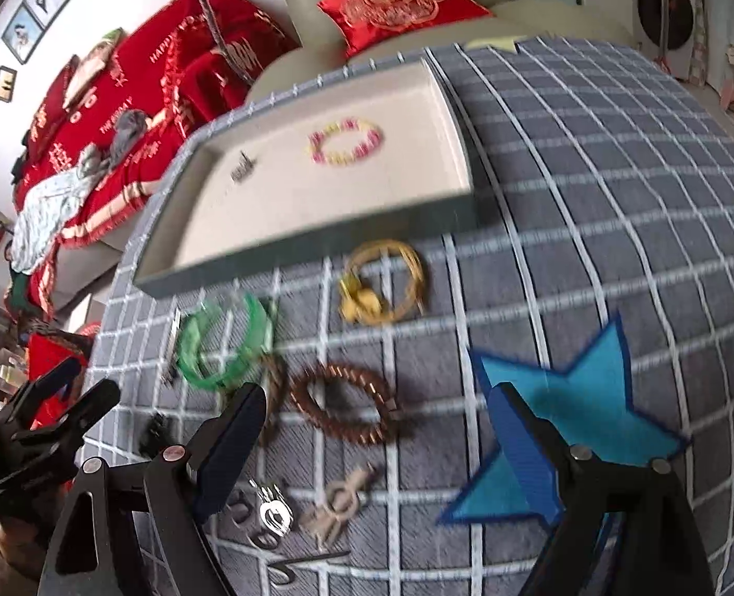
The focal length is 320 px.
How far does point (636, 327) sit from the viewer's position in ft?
0.401

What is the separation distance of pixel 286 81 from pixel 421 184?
23.51 inches

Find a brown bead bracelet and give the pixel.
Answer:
(344, 409)

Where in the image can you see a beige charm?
[337,508]

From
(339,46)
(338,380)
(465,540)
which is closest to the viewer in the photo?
(465,540)

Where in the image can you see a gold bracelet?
[384, 280]

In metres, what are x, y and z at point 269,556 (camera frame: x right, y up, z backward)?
(-0.056, -0.146, -0.131)

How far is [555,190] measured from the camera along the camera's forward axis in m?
0.175

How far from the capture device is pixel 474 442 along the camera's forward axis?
131 mm

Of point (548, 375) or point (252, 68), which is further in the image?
point (252, 68)

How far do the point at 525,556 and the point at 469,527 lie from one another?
0.108 ft

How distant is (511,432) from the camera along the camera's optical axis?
0.087 meters

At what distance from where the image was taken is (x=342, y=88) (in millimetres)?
283

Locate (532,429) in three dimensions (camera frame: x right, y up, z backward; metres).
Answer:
(0.048, -0.038, -0.078)

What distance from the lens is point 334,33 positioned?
0.792 metres

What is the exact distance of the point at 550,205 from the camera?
171 mm

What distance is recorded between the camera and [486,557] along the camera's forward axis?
102mm

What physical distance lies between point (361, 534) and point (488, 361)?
107 mm

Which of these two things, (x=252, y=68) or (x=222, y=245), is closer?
(x=222, y=245)

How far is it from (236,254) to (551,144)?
240 millimetres
